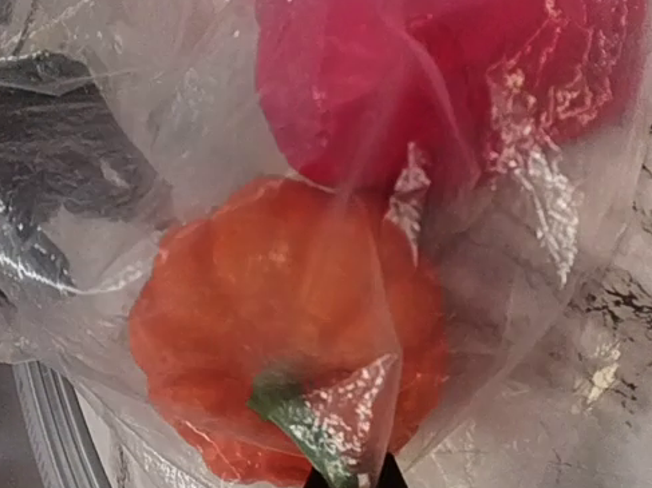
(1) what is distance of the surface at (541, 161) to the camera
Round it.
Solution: 4 inches
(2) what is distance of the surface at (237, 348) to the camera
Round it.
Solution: 4 inches
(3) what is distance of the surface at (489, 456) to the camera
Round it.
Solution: 4 inches
